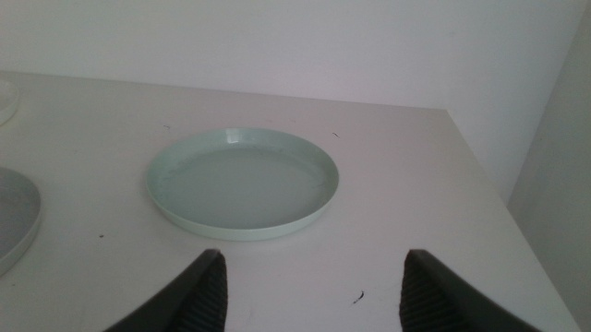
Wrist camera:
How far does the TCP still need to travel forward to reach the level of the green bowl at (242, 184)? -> Around 283 mm to go.
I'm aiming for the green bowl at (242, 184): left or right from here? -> left
